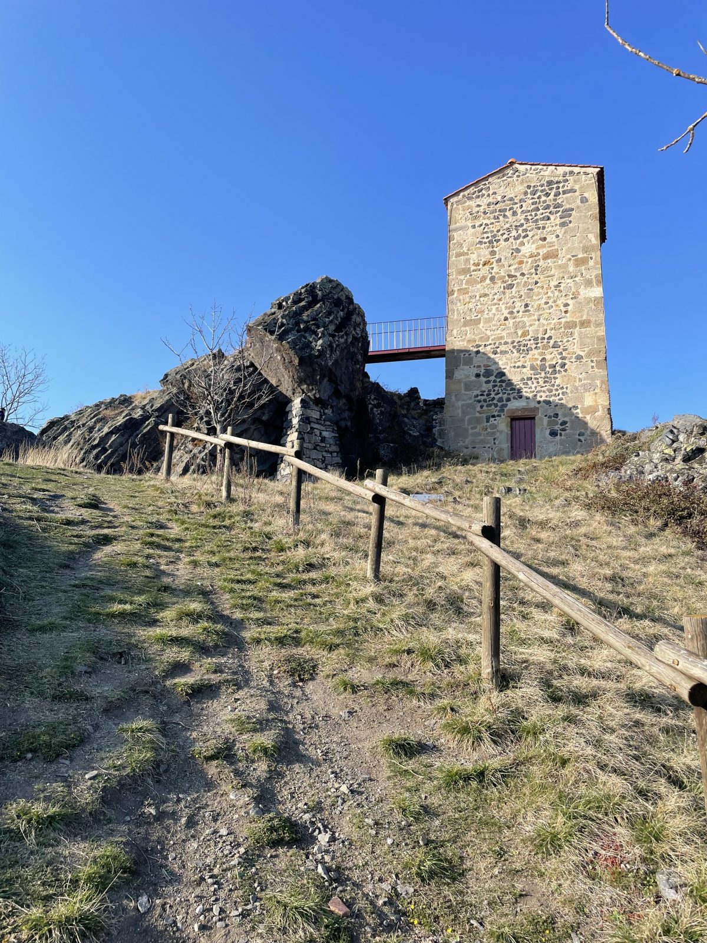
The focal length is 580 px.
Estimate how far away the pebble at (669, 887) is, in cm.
277.7
